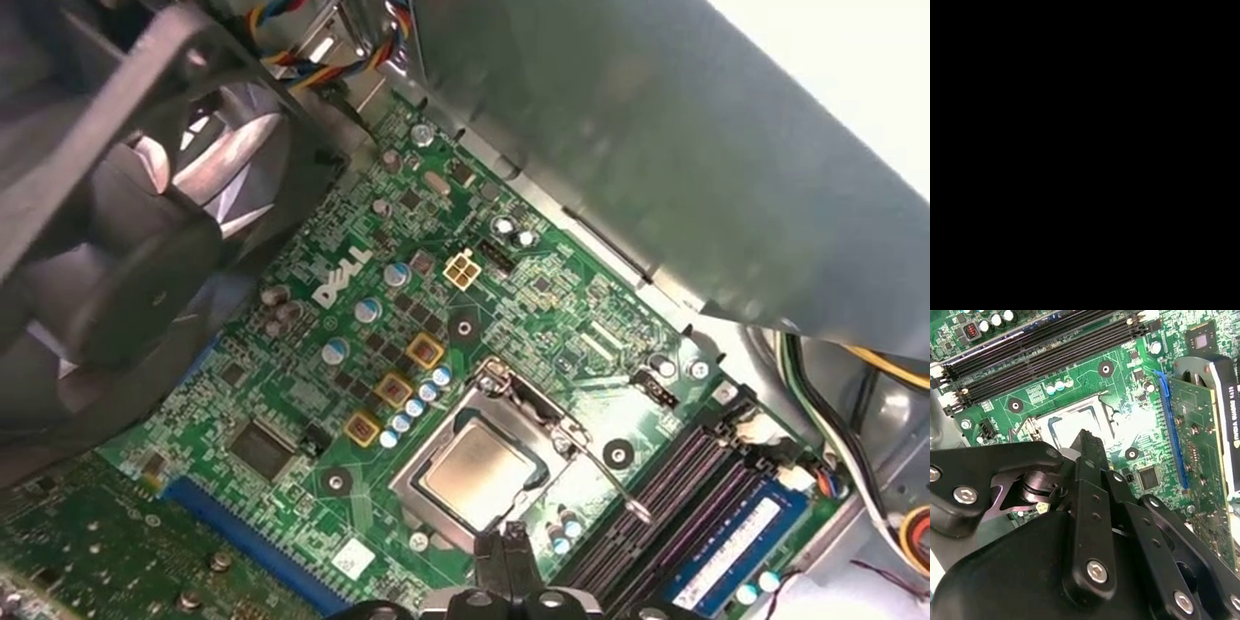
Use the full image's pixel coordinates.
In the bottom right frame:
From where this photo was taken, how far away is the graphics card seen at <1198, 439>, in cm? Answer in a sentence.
It's 17.0 cm away.
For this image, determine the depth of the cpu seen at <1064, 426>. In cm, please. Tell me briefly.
Approximately 20.4 cm.
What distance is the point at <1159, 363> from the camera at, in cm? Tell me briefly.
Roughly 19.5 cm.
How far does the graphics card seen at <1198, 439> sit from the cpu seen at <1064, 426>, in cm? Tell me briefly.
About 9.7 cm apart.
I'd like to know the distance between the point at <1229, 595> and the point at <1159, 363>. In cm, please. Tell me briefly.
Straight line: 16.2 cm.
